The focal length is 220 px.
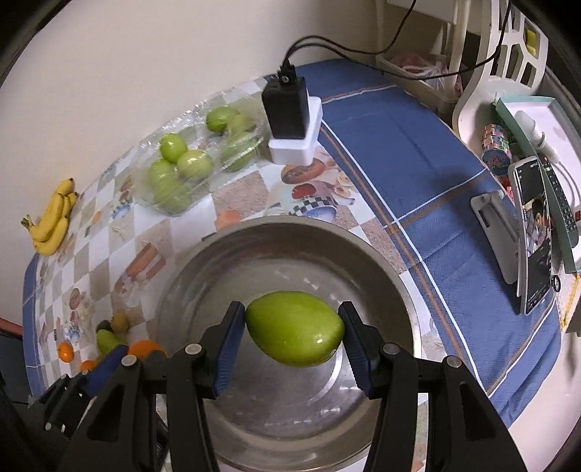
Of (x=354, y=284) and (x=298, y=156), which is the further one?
(x=298, y=156)

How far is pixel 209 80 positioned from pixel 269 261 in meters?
0.392

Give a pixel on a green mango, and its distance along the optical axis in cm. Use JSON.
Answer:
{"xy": [295, 328], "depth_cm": 9.6}

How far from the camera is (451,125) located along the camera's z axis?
0.842ft

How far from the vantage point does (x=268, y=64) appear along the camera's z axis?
340 mm

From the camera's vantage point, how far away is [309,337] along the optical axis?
93 millimetres

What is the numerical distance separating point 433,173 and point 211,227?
0.274m

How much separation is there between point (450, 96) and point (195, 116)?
1.465ft

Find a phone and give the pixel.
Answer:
(536, 247)

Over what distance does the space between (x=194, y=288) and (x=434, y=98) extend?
48.7 centimetres

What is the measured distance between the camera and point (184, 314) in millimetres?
200

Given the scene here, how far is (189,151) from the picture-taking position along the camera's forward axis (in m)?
0.251

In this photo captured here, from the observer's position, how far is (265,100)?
18.2cm

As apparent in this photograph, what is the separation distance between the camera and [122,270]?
0.251m

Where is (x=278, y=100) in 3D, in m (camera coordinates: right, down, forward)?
(-0.011, -0.145, 0.181)

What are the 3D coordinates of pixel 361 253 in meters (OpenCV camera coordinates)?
(0.059, 0.003, 0.175)

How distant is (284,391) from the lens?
0.172 m

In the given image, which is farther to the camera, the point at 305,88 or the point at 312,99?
the point at 312,99

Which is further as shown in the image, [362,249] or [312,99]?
[312,99]
